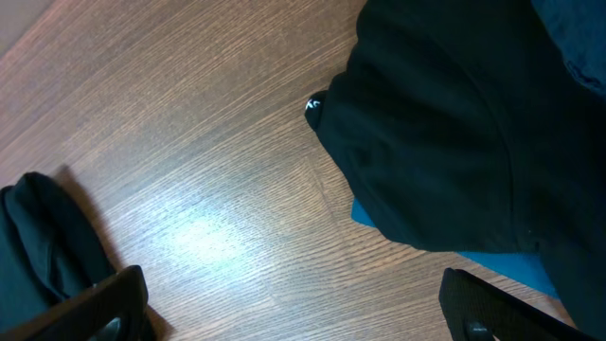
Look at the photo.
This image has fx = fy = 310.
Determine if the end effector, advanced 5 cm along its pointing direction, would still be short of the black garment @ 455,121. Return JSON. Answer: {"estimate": true}
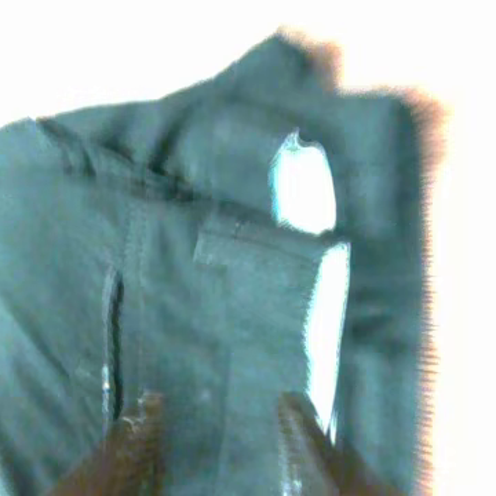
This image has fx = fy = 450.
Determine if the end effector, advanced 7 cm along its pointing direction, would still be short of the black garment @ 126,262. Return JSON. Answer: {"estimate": true}
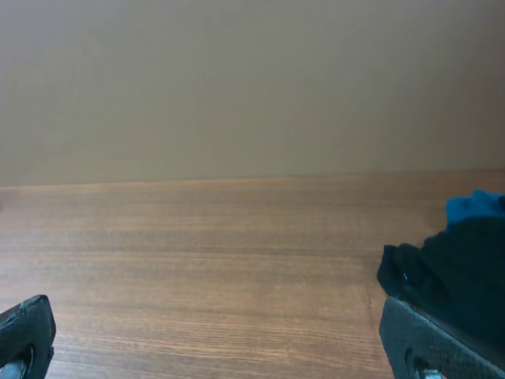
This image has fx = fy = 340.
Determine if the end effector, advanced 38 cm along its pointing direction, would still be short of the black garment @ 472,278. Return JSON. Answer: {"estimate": false}
